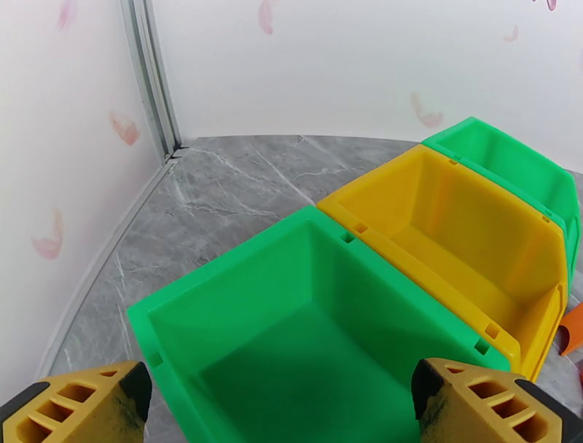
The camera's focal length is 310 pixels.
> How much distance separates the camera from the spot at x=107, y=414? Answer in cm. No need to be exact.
6
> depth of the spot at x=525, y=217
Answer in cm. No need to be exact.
16
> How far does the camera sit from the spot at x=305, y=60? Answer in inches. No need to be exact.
14
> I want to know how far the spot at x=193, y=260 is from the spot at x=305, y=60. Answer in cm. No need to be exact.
30
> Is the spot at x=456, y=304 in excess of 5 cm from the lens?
Yep
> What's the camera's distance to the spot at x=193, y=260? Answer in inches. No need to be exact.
10
